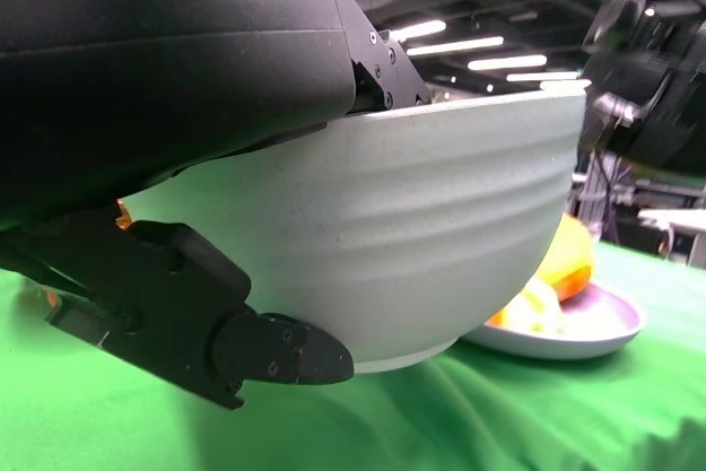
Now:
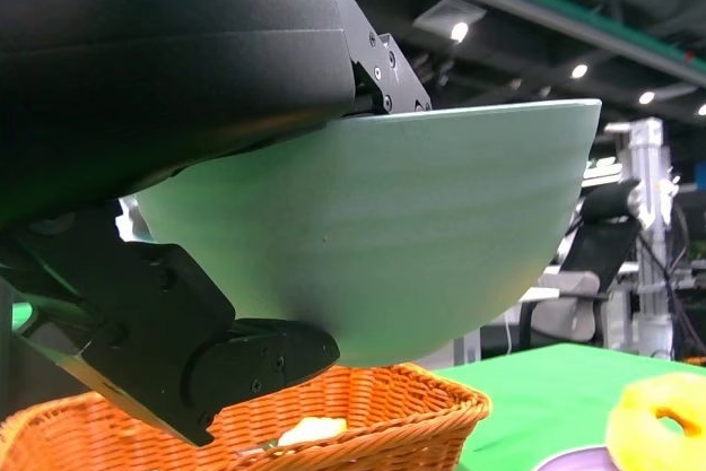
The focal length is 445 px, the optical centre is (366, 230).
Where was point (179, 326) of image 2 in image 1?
on the gripper
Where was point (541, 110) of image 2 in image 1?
moved
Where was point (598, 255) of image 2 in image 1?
hidden
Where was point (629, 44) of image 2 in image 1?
out of view
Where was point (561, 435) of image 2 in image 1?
hidden
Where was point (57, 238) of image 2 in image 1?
on the gripper
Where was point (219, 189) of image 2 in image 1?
moved
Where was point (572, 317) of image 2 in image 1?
hidden
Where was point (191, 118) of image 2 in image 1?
on the gripper
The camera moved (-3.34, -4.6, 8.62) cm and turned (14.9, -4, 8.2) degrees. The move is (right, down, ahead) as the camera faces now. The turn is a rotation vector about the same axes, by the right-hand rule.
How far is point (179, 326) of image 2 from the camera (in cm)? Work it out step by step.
Same point in image 1: it moves with the camera, so can't triangulate
Depth by eye ≈ 9.5 cm
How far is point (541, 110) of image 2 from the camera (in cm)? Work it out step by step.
Same point in image 1: it moved, so can't triangulate
Depth by eye ≈ 13.0 cm
